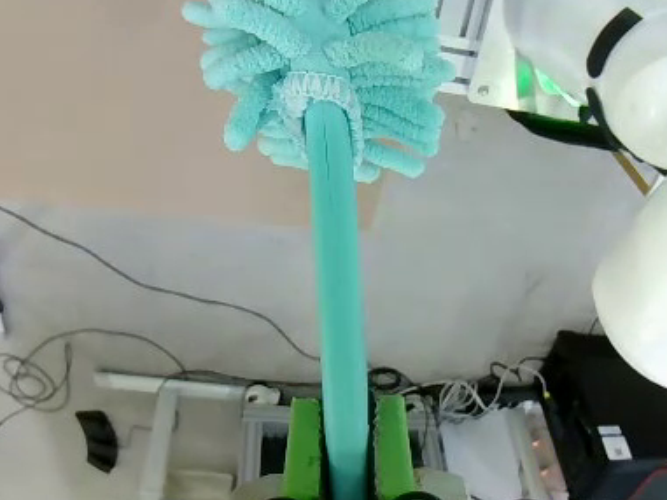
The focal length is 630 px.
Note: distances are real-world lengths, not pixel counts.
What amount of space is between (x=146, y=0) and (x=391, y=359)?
166.9cm

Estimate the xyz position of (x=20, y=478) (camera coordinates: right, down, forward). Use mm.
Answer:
(-1341, 975, 2366)

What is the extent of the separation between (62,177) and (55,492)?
244.9cm

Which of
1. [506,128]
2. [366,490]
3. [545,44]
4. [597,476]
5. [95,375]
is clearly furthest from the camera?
[95,375]

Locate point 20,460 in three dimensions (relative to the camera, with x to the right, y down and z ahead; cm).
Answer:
(-128.0, 85.9, 227.6)

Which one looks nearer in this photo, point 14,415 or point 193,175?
point 193,175

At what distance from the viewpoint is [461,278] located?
1775 mm

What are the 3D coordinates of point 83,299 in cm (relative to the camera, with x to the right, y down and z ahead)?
(-73.1, 14.3, 175.0)

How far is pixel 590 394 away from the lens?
5.919 ft

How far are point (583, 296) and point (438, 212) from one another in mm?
597

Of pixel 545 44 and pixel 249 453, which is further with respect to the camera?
pixel 249 453

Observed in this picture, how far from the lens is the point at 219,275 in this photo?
1.72 meters

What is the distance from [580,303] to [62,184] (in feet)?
5.62

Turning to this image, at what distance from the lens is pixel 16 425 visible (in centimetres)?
212.6

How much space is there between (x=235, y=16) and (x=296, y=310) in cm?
169.6

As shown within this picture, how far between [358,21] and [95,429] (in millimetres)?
2278

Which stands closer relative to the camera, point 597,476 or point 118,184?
point 118,184

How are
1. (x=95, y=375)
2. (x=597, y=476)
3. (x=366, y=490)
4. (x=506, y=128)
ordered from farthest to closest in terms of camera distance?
(x=95, y=375), (x=597, y=476), (x=506, y=128), (x=366, y=490)

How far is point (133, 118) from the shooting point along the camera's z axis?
0.47 meters

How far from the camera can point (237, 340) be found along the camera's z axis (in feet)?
6.17

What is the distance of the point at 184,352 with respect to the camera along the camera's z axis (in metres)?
1.91

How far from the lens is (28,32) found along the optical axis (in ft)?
1.37

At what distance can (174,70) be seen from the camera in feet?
1.46
